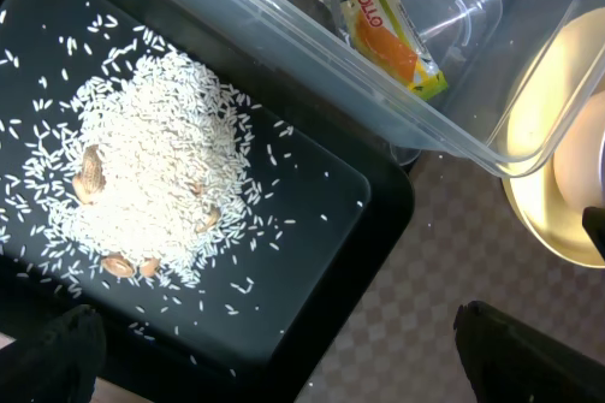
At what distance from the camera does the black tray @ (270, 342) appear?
It's roughly 10.5 inches from the lens.
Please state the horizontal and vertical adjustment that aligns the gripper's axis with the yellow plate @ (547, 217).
To line the gripper up with the yellow plate @ (547, 217) in its own frame, it should move 8.0 inches to the right and 3.0 inches down.
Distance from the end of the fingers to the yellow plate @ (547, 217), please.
The fingertips are 11.1 inches from the yellow plate @ (547, 217).
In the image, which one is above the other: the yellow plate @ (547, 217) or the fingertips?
In the image, the yellow plate @ (547, 217) is above the fingertips.
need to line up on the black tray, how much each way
Jog 0.2 inches to the left and 5.5 inches down.
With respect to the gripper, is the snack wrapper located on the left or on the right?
From what I can see, right.
